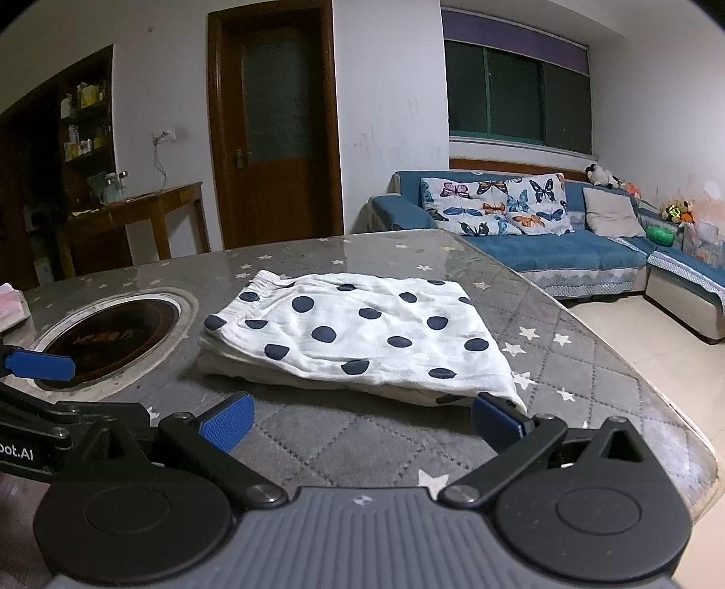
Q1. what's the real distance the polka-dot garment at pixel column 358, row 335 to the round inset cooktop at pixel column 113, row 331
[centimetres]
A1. 34.5

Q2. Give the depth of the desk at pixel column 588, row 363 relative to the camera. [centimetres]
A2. 25.3

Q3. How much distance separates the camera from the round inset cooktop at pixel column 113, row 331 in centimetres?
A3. 36.4

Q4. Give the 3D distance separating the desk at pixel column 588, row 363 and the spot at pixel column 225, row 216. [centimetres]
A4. 234.4

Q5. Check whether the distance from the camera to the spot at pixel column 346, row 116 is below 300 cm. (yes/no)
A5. Yes.

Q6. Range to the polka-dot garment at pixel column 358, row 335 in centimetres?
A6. 27.1

